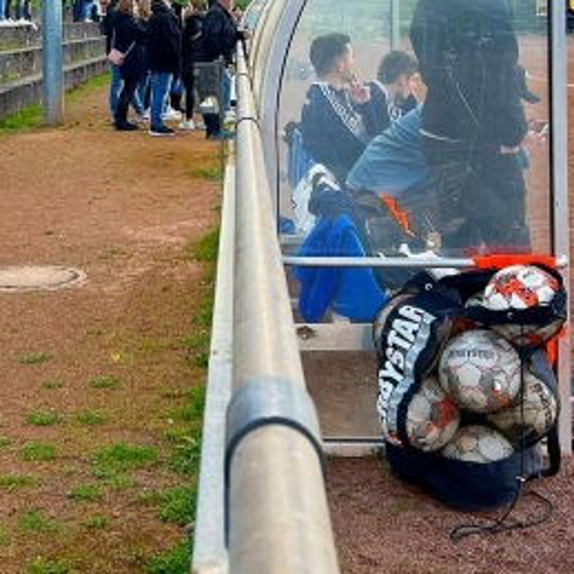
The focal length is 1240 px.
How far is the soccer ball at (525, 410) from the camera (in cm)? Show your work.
Endpoints: (549, 387), (507, 437)
Physical size ≈ 25.8 cm
Apparent size = √((549 - 507)² + (437 - 387)²) = 65 px
Depth = focal length · physical size / apparent size = 1240 · 25.8 / 65 = 492.2 cm
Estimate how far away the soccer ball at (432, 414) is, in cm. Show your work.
Endpoints: (432, 376), (432, 452)
Physical size ≈ 30.1 cm
Apparent size = 452 - 376 = 76 px
Depth = focal length · physical size / apparent size = 1240 · 30.1 / 76 = 491.1 cm
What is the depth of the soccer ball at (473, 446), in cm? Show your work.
Endpoints: (445, 444), (514, 451)
Physical size ≈ 27.1 cm
Apparent size = √((514 - 445)² + (451 - 444)²) = 69 px
Depth = focal length · physical size / apparent size = 1240 · 27.1 / 69 = 487.0 cm
